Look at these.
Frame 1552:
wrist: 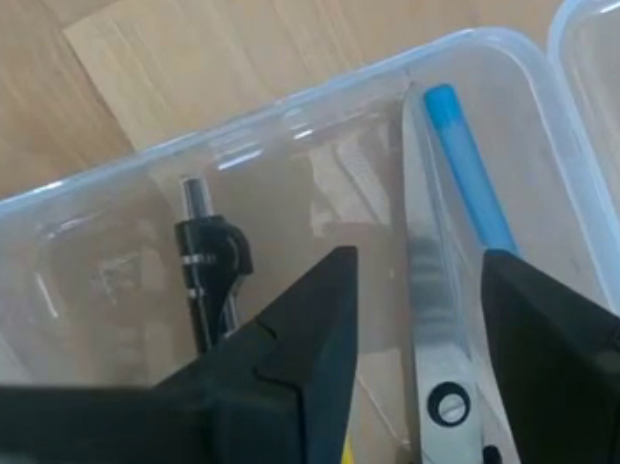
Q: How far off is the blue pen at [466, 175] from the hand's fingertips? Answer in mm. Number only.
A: 49
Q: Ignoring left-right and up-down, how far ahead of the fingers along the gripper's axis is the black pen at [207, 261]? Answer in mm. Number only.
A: 22
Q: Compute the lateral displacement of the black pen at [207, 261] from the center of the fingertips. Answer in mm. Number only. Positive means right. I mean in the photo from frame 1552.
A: -48
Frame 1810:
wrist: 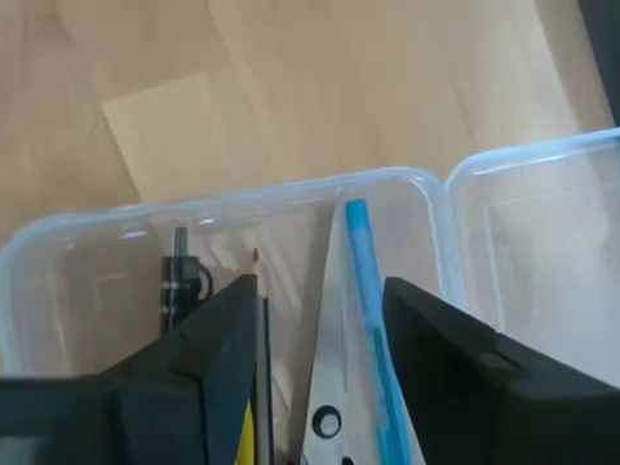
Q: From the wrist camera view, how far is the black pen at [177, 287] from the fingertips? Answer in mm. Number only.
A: 49
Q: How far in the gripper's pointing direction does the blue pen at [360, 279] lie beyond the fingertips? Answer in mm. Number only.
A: 43
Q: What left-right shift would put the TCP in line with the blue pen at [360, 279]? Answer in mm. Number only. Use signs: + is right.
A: 19
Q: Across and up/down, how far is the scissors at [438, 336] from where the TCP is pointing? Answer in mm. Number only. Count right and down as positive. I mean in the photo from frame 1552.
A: 8, 30
